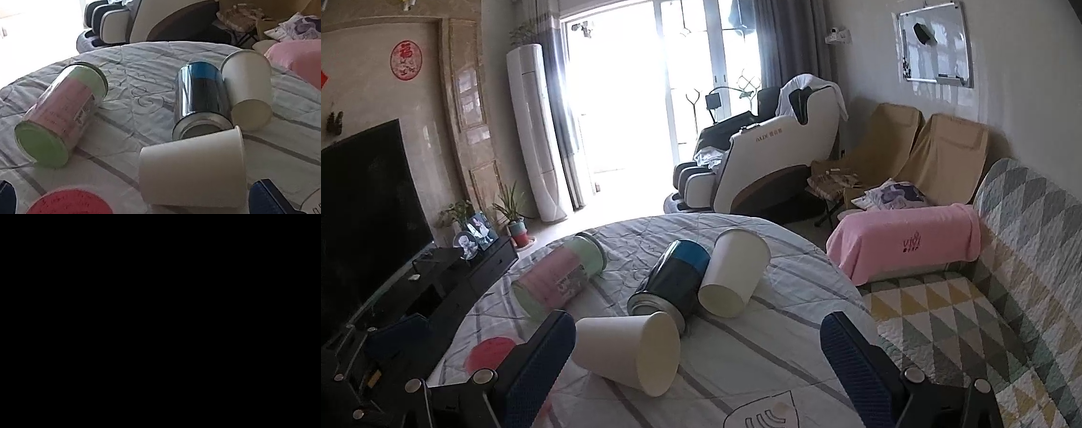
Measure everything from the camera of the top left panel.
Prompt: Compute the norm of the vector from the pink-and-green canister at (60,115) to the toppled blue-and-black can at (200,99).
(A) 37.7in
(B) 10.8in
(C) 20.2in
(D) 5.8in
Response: (D)

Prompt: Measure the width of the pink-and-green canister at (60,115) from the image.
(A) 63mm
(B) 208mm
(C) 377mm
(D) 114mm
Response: (A)

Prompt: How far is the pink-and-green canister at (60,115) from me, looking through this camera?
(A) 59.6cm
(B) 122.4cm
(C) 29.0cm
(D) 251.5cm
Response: (C)

